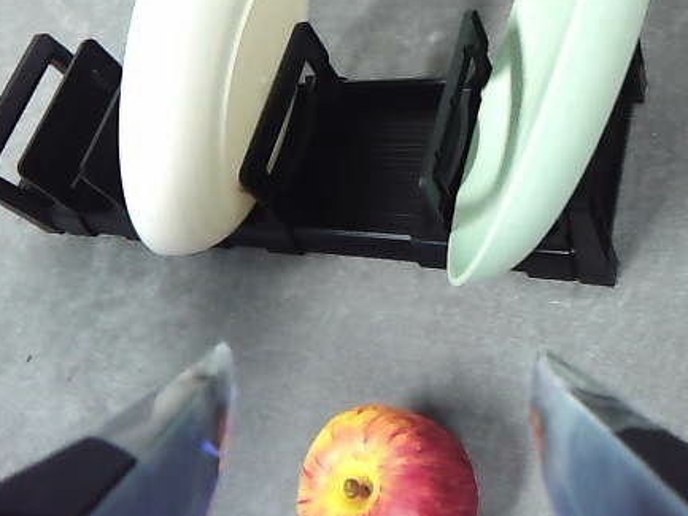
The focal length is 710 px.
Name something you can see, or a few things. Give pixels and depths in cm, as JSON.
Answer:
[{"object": "apple", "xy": [388, 488], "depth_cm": 27.4}]

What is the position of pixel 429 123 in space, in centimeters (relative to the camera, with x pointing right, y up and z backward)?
(5.1, 8.0, -41.8)

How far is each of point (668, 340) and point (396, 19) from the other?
0.908ft

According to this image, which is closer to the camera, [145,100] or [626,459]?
[626,459]

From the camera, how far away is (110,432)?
0.325ft

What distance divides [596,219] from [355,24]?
0.263 m

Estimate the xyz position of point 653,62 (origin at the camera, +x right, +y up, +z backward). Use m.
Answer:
(0.166, 0.105, -0.373)

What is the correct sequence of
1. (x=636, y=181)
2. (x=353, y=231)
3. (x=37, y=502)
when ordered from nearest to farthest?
(x=37, y=502) → (x=636, y=181) → (x=353, y=231)

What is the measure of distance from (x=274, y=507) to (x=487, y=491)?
0.357ft

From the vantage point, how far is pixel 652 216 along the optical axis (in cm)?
33.8

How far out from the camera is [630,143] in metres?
0.359

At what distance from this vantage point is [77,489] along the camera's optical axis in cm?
8.5

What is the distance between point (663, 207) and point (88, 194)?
36.2cm

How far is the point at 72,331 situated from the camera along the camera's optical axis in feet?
1.560

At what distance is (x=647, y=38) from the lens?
0.381m

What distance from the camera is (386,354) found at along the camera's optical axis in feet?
1.214

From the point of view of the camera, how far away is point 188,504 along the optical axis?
11.3cm

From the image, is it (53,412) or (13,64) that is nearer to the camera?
(53,412)
